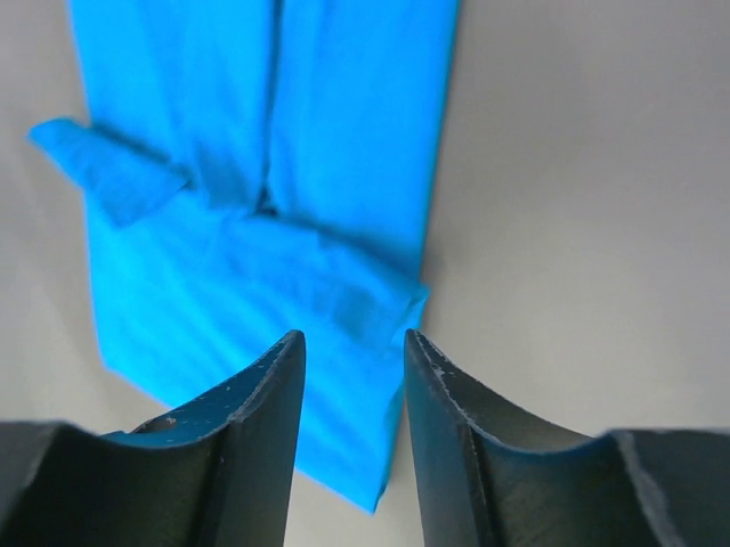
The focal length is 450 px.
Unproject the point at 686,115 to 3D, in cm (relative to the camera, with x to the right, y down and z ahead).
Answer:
(12.0, -6.0, 16.4)

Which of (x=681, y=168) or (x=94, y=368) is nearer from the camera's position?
(x=681, y=168)

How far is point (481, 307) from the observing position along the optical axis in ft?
0.725

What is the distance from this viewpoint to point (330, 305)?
0.240m

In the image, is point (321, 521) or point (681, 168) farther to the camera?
point (321, 521)

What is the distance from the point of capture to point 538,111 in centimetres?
18.4

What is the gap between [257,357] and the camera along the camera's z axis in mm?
277

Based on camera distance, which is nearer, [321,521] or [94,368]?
[321,521]

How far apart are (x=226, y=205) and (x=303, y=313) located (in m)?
0.074

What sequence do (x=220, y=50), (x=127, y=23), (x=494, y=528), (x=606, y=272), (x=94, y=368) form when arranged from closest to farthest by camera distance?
(x=494, y=528) < (x=606, y=272) < (x=220, y=50) < (x=127, y=23) < (x=94, y=368)

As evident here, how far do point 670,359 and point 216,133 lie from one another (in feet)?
0.803

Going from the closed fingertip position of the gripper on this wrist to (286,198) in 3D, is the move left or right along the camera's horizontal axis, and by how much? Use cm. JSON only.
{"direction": "left", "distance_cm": 3.7}

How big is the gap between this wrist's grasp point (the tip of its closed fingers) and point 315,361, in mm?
118

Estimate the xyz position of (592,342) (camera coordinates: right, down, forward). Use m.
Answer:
(0.105, 0.030, 0.204)

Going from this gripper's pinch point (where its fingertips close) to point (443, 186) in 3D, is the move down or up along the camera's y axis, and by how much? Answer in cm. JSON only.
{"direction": "up", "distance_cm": 6.3}

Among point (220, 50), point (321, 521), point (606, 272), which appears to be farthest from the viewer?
point (321, 521)

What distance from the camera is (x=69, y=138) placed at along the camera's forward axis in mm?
262

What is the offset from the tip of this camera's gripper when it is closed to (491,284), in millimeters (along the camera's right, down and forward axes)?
(65, -17, 66)

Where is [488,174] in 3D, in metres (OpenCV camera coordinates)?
(0.056, -0.046, 0.200)

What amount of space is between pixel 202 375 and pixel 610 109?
282mm

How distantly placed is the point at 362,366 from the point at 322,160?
0.364ft

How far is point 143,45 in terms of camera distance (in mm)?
246

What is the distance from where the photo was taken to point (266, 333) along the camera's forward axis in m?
0.268

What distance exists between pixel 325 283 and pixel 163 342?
15.1 centimetres

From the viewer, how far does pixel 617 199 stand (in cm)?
18.2

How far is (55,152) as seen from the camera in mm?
261

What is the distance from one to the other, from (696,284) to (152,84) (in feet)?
0.949
